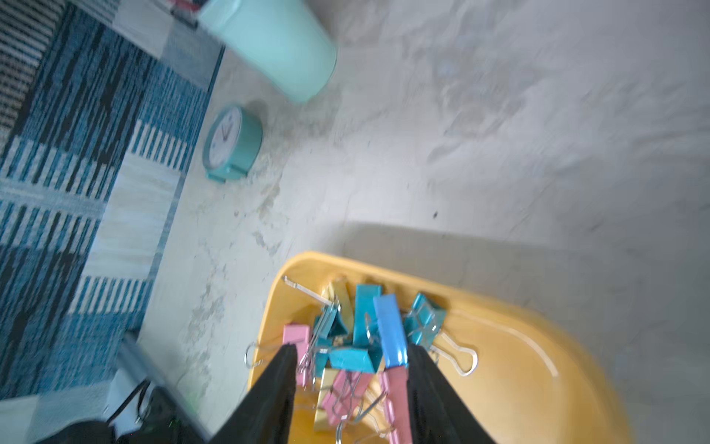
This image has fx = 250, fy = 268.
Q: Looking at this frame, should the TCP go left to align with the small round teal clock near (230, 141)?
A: yes
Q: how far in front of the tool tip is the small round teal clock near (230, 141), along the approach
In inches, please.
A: 14.3
